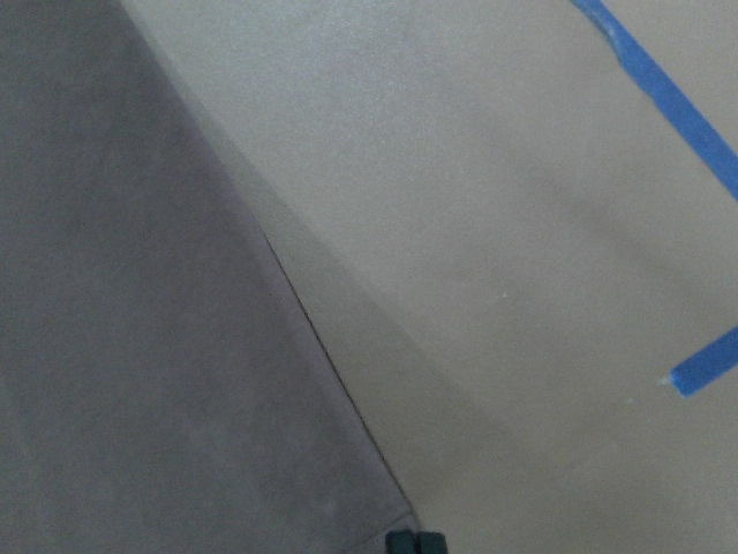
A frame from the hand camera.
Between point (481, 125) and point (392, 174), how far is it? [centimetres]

~3.9 cm

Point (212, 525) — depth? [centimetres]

~19.5 cm

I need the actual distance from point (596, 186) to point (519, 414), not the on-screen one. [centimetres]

~8.7 cm

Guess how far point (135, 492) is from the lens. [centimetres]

~20.3 cm

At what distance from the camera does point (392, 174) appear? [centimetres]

~20.8 cm

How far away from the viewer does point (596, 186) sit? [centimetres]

~19.4 cm

